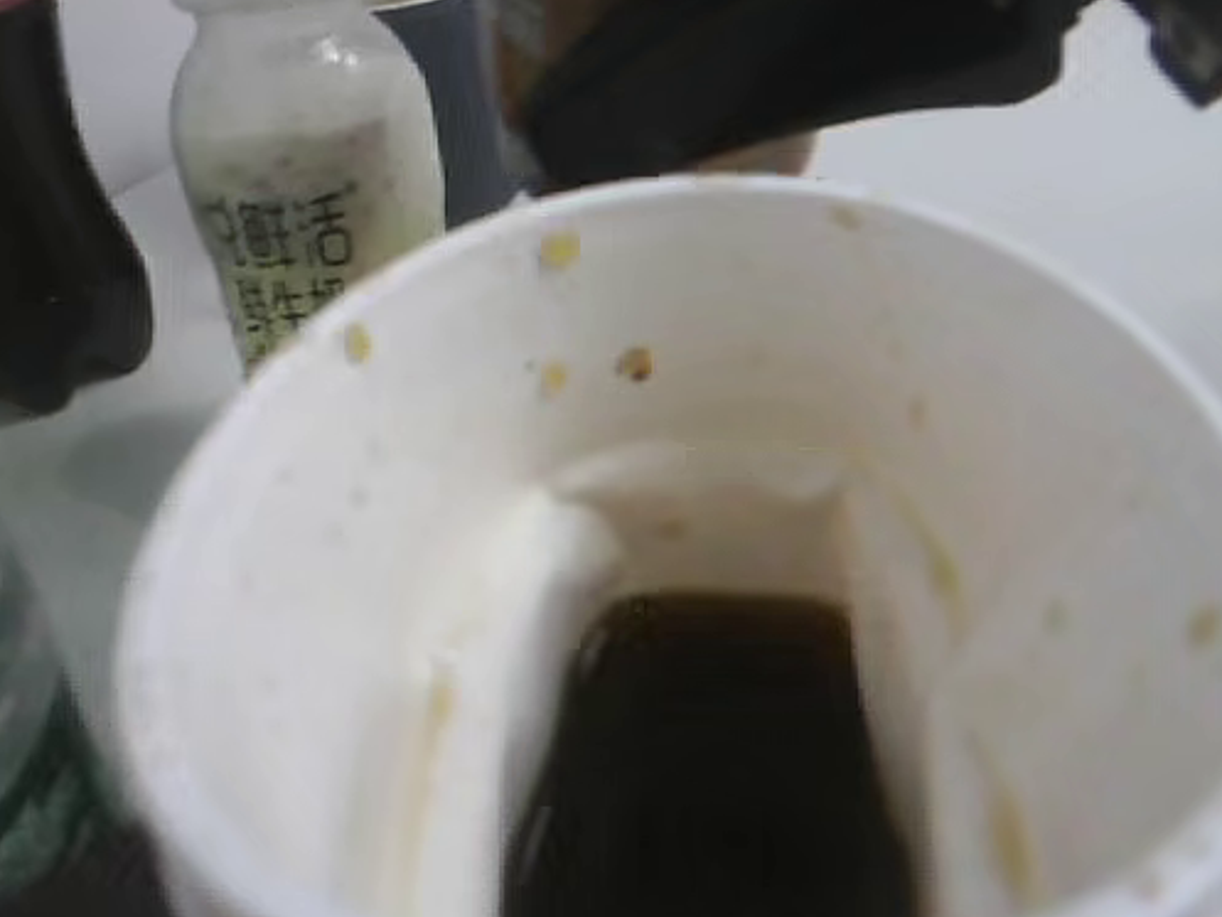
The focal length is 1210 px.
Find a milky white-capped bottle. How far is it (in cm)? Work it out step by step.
Location: (298, 129)
Edges: (173, 147), (416, 66)
Size in pixels = √((416 - 173)² + (147 - 66)²) = 256 px
Actual size ≈ 5.4 cm
Distance from the camera = focal length × actual size / size in pixels = 1210 × 5.4 / 256 = 25.5 cm
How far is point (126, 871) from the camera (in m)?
0.07
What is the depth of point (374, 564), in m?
0.09
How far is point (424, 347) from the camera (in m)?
0.09
